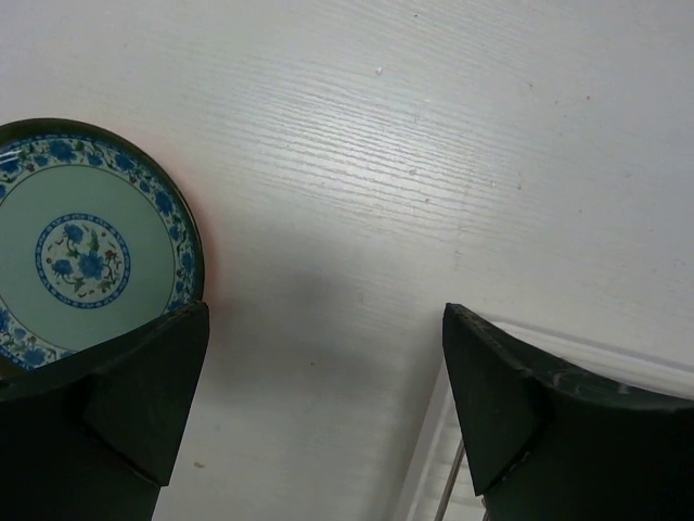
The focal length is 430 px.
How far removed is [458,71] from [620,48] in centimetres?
10.1

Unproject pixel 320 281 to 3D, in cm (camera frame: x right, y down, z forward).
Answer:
(-1.2, 1.0, 26.3)

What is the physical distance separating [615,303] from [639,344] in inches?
1.32

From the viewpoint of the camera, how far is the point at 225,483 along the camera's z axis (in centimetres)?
27.9

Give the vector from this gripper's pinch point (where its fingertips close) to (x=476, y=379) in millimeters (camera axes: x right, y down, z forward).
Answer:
(41, 13, -38)

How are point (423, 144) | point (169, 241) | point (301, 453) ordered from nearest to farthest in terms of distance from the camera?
point (169, 241) → point (423, 144) → point (301, 453)

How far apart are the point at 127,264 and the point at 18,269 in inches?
2.43

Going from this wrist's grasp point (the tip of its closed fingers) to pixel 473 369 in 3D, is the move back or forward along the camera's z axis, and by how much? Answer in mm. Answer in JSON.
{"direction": "back", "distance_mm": 36}

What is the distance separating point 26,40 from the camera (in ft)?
0.760

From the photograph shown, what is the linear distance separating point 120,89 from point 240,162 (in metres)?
0.077

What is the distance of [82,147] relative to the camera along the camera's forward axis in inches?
8.67

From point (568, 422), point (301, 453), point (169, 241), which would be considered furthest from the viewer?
point (301, 453)

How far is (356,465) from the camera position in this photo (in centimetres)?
28.4

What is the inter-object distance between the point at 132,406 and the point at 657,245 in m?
0.314

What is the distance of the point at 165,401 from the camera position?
114 mm

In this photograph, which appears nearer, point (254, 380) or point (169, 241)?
point (169, 241)

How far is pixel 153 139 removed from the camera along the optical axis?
24.4cm

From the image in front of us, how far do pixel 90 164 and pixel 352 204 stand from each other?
14.6 centimetres

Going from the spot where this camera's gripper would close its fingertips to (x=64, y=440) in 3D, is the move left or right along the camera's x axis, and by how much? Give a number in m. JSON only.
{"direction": "left", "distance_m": 0.043}

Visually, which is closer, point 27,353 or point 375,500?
point 27,353

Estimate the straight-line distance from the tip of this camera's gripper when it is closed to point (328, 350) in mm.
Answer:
126

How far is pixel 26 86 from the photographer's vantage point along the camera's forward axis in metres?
0.235

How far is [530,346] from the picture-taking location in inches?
3.96

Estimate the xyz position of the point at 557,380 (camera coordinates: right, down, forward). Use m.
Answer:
(0.041, 0.022, 0.079)

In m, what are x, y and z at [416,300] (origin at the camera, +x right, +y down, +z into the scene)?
(0.049, 0.022, 0.269)

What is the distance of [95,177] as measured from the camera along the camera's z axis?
0.748 ft
